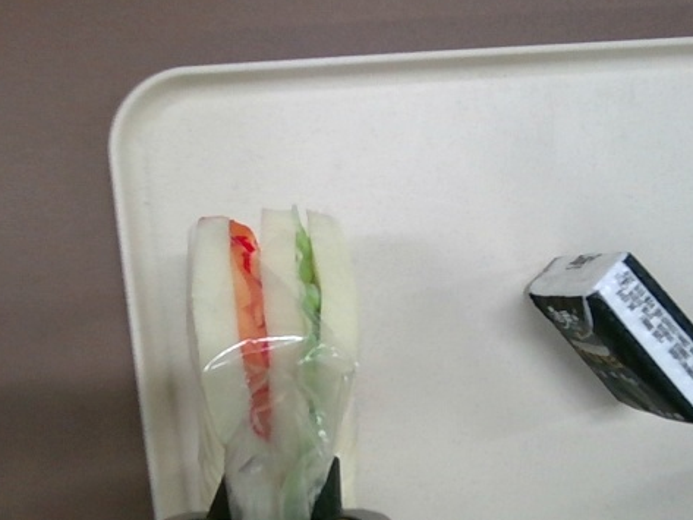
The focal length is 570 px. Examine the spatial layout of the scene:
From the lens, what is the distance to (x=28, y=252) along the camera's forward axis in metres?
0.245

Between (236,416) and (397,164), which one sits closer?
(236,416)

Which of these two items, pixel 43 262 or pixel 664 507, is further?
pixel 664 507

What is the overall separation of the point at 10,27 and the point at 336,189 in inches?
5.92

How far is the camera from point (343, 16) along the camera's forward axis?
0.254 m

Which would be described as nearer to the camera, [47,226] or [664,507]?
[47,226]

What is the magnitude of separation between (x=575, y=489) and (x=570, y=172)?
5.97 inches

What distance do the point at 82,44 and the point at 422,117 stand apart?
0.148 meters

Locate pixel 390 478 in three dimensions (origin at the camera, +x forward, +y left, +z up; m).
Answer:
(0.257, -0.020, -0.101)

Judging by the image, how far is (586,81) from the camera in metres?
0.262

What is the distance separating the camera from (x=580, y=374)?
0.264m

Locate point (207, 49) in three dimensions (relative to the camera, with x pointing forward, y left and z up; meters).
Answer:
(0.250, 0.060, 0.090)

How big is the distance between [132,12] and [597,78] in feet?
0.681

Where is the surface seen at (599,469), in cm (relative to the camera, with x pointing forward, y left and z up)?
(26.6, -12.3, -10.1)

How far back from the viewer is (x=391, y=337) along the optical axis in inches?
10.08

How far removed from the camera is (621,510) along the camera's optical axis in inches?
10.50

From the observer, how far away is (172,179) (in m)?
0.247

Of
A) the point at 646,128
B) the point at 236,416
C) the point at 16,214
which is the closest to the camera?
the point at 236,416

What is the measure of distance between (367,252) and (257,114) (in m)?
0.076

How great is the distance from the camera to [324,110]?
0.827 ft

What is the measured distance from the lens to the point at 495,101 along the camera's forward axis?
25.9 cm

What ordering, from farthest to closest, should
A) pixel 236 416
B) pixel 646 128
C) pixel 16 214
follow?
pixel 646 128 → pixel 16 214 → pixel 236 416

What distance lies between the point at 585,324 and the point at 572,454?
78 mm
